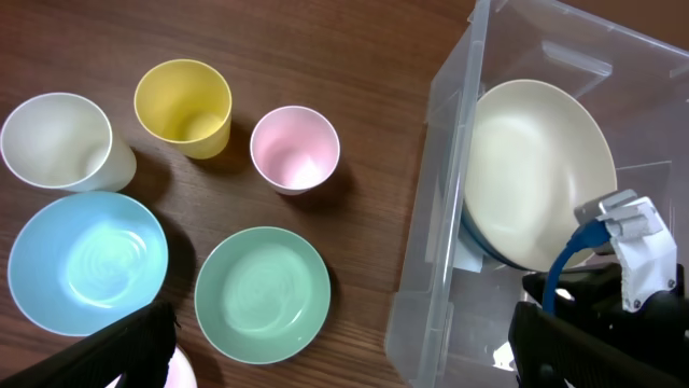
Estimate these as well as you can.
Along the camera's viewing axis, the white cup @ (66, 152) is 31.7 cm out.
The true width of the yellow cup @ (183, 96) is 7.9 cm.
